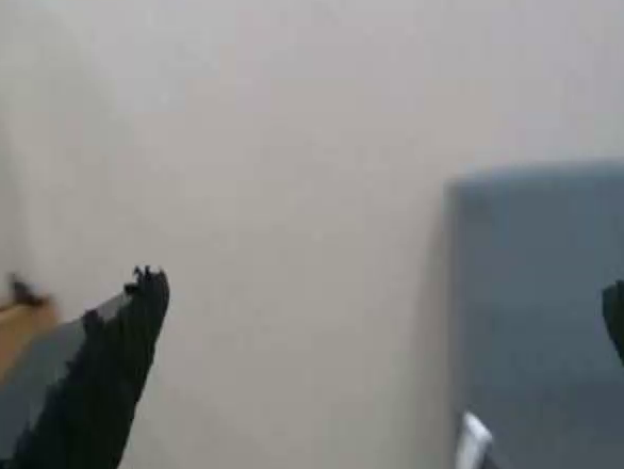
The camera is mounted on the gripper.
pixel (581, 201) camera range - 0.918 metres
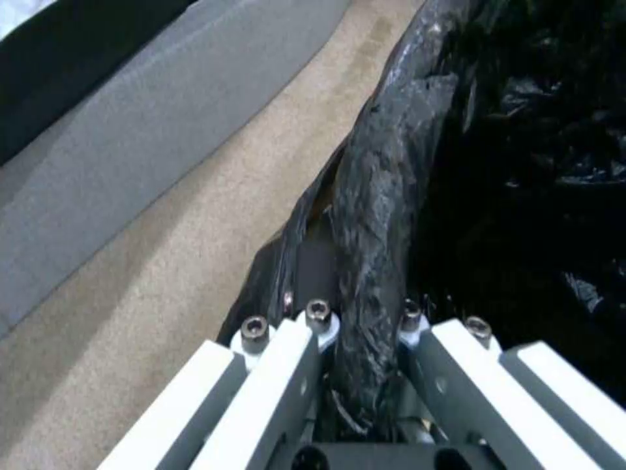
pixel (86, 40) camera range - 0.340 metres
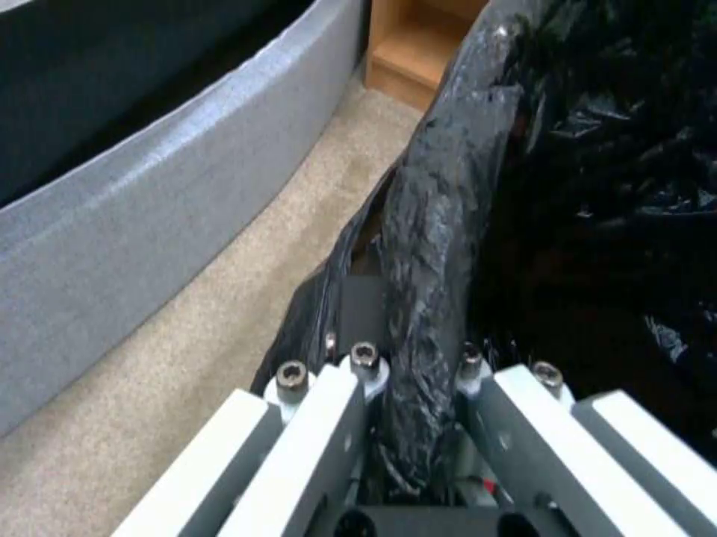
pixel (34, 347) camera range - 0.399 metres
